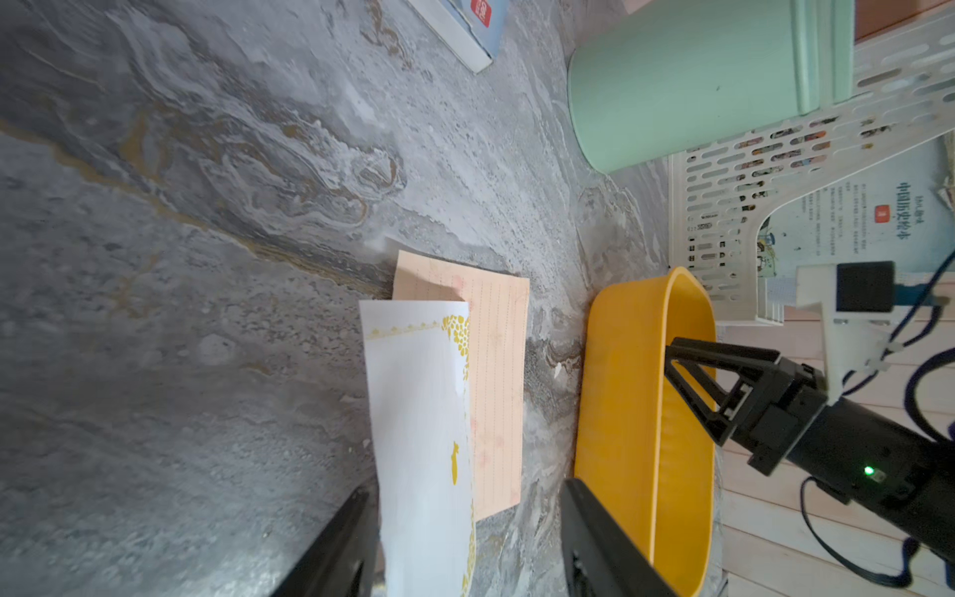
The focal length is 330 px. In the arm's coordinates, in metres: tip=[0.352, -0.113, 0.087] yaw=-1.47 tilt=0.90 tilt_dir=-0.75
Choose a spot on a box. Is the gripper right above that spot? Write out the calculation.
Box: at (620, 413)
Going straight down, the gripper lands at: (360, 439)
Offset right in the image ~ 0.179 m
Offset up in the image ~ -0.012 m (measured parallel to the ground, though from here the point appears above the landing spot)
Image right, in the arm's axes = (cos(yaw), sin(yaw)) = (cos(-1.47), sin(-1.47)) = (0.101, -0.995)
Image up, in the arm's axes = (-sin(yaw), cos(yaw)) = (0.995, 0.101)
Move = offset right * image right + offset up * image up = 0.179 * (0.101, -0.995) + (-0.012) * (0.995, 0.101) = (0.006, -0.179) m
New position = tip + move = (0.352, -0.113) + (0.006, -0.179) = (0.358, -0.292) m
Length of the move = sqrt(0.006**2 + (-0.179)**2) = 0.179 m
Lined up (within 0.02 m)? 0.179 >= 0.02, so no
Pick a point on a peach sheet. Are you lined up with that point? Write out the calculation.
Peach sheet: at (498, 387)
Going straight down, the gripper lands at: (360, 439)
Offset right in the image ~ 0.089 m
Offset up in the image ~ 0.011 m
Image right, in the arm's axes = (cos(yaw), sin(yaw)) = (cos(-1.47), sin(-1.47)) = (0.101, -0.995)
Image up, in the arm's axes = (-sin(yaw), cos(yaw)) = (0.995, 0.101)
Move = offset right * image right + offset up * image up = 0.089 * (0.101, -0.995) + 0.011 * (0.995, 0.101) = (0.020, -0.087) m
New position = tip + move = (0.352, -0.113) + (0.020, -0.087) = (0.372, -0.200) m
Length of the move = sqrt(0.020**2 + (-0.087)**2) = 0.089 m
Lined up (within 0.02 m)? 0.089 >= 0.02, so no
